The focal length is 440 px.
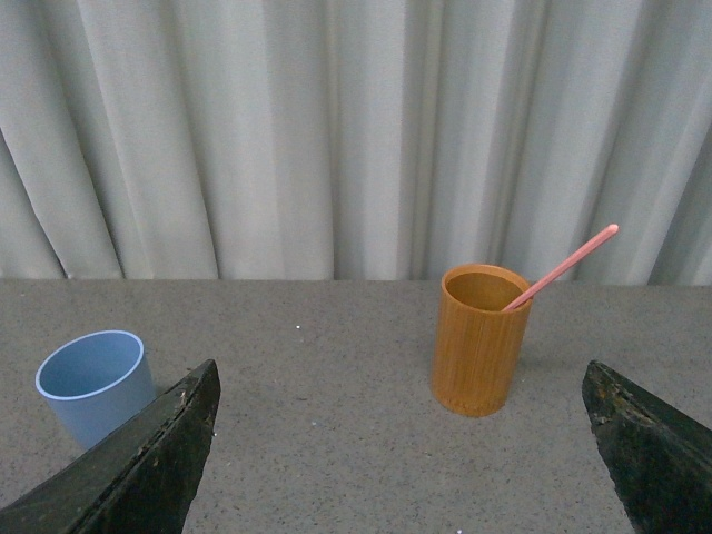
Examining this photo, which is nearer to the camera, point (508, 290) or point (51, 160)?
point (508, 290)

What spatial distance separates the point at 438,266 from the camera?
0.68 m

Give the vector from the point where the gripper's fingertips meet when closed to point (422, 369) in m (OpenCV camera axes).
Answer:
(0.065, 0.085, 0.388)

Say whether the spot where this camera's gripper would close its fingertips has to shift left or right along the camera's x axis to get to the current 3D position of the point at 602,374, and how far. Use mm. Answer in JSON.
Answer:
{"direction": "right", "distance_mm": 44}

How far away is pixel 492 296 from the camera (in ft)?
1.45

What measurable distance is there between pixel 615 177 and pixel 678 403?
1.022 feet

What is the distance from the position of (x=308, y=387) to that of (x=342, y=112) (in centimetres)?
34.2

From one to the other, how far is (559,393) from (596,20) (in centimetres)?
41.4

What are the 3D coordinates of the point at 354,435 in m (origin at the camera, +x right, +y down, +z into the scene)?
(-0.002, 0.153, 0.415)

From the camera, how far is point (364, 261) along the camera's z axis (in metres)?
0.66

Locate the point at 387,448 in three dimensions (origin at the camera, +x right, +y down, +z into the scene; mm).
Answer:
(28, 161, 402)

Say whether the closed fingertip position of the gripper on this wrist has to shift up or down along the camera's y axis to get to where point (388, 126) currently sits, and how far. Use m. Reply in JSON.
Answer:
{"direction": "up", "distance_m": 0.201}

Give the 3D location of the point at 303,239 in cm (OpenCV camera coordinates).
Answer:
(-7.4, -4.5, 61.6)

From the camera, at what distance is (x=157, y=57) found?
1.612 ft

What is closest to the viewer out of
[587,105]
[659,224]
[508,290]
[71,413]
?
[71,413]

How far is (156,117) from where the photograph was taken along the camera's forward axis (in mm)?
518

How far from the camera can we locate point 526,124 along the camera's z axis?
1.919ft

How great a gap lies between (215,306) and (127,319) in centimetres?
11.0

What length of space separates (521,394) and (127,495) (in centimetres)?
45.4

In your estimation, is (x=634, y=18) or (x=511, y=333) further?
(x=634, y=18)

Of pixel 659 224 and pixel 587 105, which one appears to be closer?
pixel 587 105

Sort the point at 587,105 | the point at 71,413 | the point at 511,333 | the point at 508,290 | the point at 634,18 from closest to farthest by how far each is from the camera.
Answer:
1. the point at 71,413
2. the point at 511,333
3. the point at 508,290
4. the point at 634,18
5. the point at 587,105

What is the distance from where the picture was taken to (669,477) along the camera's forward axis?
7.5 cm

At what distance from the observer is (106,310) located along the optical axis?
1.916 feet

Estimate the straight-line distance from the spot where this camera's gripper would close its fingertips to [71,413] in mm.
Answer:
332

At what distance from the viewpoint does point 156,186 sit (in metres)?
0.56

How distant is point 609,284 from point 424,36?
0.45 meters
